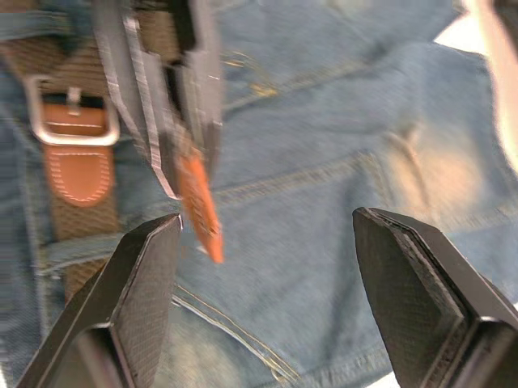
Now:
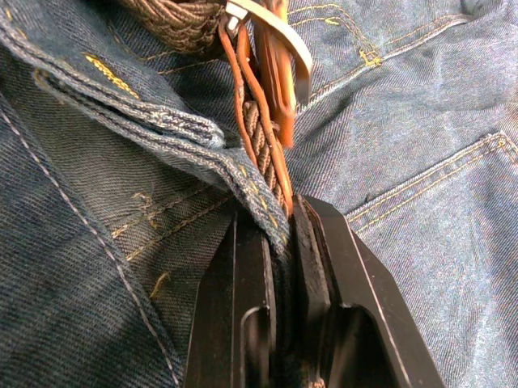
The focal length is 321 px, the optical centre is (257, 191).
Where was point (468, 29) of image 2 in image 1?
[354, 73]
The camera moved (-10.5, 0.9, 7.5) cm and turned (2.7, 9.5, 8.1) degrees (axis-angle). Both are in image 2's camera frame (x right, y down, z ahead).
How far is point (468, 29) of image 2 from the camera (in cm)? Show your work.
Same point in image 1: (354, 73)
Lens distortion: small
Corrected for the turn = (354, 73) rotated by (-2.7, -9.5, -8.1) degrees = (282, 85)
Parallax in x = 282 - 468 = -186 px
Pixels from centre = 282 - 257 = 25 px
Depth = (focal length × move right - pixels from centre × move ahead) / parallax = (321 × (-10.5) - 25 × 7.5) / (-186) = (-3370.5 - 187.5) / (-186) = -3558 / (-186) = 19.1 cm
